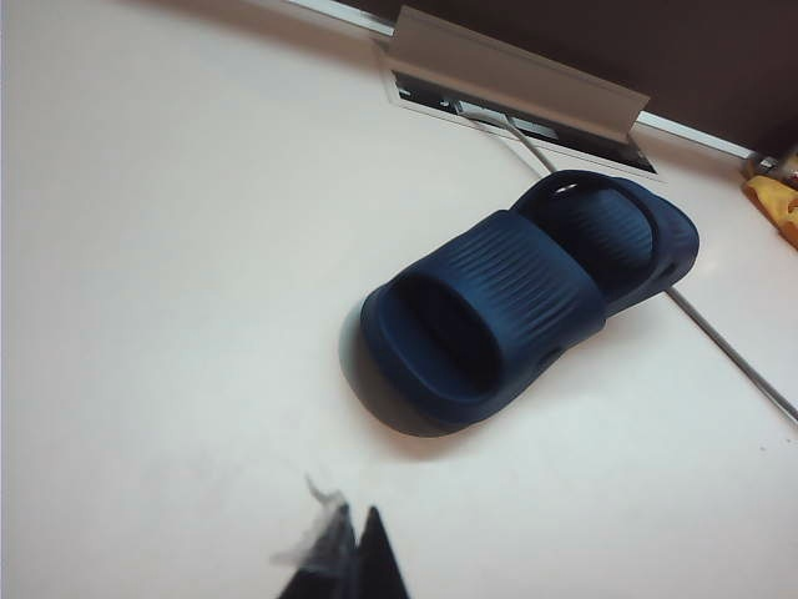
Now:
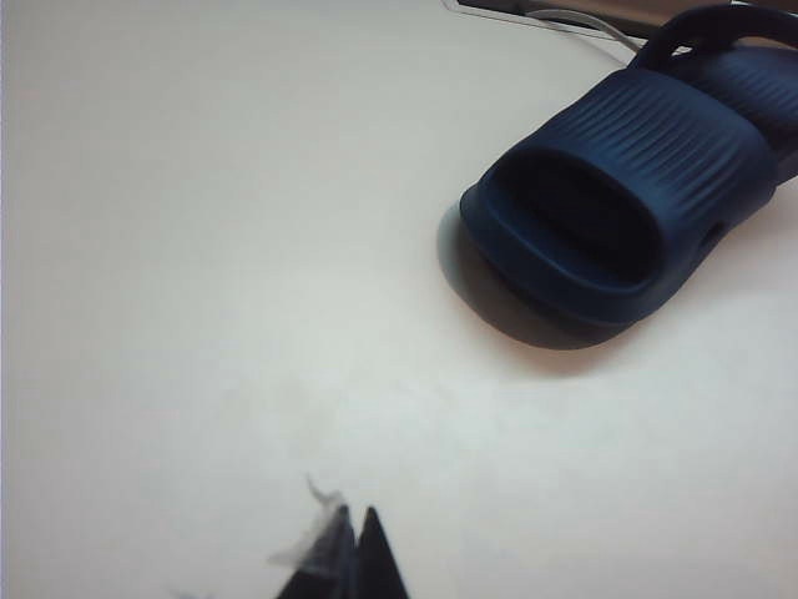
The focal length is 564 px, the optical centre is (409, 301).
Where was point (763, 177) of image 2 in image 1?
[593, 316]
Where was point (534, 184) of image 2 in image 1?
[421, 300]
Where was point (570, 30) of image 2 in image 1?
[492, 131]
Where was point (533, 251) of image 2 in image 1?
[405, 364]
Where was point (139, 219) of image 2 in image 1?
[92, 300]
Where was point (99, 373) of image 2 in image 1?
[49, 439]
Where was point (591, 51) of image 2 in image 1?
[507, 155]
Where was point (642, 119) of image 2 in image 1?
[509, 260]
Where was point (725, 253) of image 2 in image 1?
[572, 359]
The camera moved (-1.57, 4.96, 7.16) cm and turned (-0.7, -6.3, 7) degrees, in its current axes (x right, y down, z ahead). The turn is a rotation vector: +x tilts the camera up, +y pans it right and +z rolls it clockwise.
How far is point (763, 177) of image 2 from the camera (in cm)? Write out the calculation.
Match in image 1: (593, 316)
Lens distortion: small
With the camera's turn undone = (593, 316) rotated by (0.7, 6.3, -7) degrees = (664, 282)
Shift in y = 282 - 177 = 105 px
Pixels from centre = 282 - 301 = -19 px
Depth = (focal length * move down - pixels from centre * move ahead) / shift = (564 * 4.96 - (-19) * 7.16) / 105 = (2797.44 - (-136.04)) / 105 = 2933.48 / 105 = 27.9 cm
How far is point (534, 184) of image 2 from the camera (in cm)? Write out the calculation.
Match in image 1: (421, 300)
Lens distortion: small
With the camera's turn undone = (421, 300) rotated by (0.7, 6.3, -7) degrees = (483, 288)
Shift in y = 288 - 184 = 104 px
Pixels from centre = 288 - 301 = -13 px
Depth = (focal length * move down - pixels from centre * move ahead) / shift = (564 * 4.96 - (-13) * 7.16) / 104 = (2797.44 - (-93.08)) / 104 = 2890.52 / 104 = 27.8 cm
